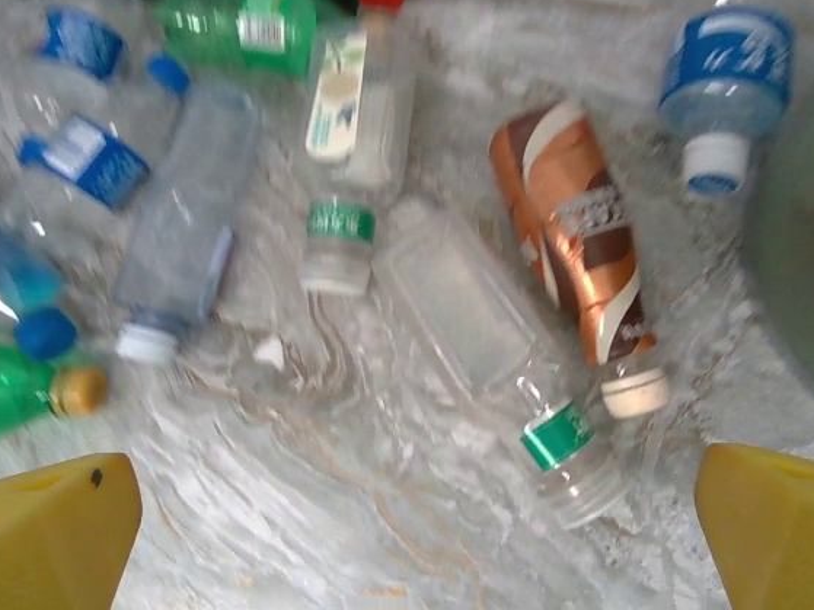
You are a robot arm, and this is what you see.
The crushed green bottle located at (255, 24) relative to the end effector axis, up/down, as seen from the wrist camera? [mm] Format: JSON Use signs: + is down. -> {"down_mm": -55}
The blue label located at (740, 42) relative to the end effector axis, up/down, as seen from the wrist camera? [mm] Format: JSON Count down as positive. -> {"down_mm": -50}
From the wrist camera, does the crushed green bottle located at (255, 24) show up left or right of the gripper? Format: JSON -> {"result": "left"}
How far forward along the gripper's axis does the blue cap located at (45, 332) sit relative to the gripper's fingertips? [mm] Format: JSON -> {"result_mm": 226}
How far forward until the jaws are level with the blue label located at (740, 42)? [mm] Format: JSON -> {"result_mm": 236}
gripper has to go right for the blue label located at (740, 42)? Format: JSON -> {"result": true}
